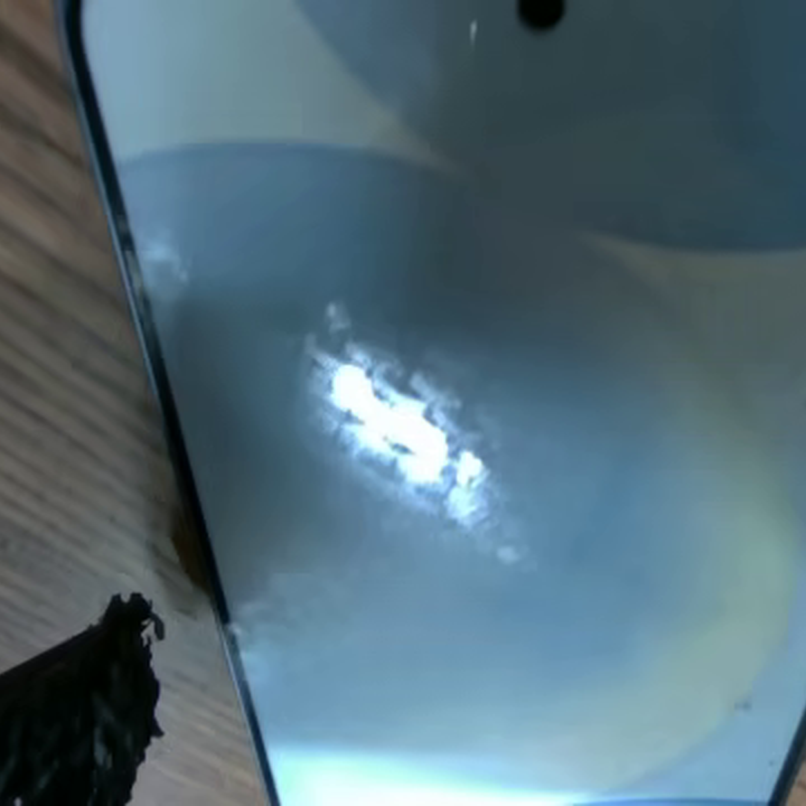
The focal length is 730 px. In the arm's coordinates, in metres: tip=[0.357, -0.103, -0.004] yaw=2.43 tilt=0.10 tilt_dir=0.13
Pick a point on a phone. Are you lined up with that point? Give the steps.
Phone: pixel (563, 247)
Where the gripper would land: (497, 652)
Error right in the picture ~ 0.006 m
Error up in the picture ~ 0.056 m
Picture right, in the arm's axes = (cos(yaw), sin(yaw)) = (cos(2.43), sin(2.43)) = (-0.757, 0.653)
Picture up, in the arm's axes = (-sin(yaw), cos(yaw)) = (-0.653, -0.757)
Move = error right * picture right + error up * picture up = 0.006 * (-0.757, 0.653) + 0.056 * (-0.653, -0.757) = (-0.041, -0.038) m
Goal = tip + move = (0.357, -0.103) + (-0.041, -0.038) = (0.316, -0.141) m
Length of the move = sqrt((-0.041)**2 + (-0.038)**2) = 0.056 m
Lined up (within 0.02 m)? 0.056 >= 0.02, so no
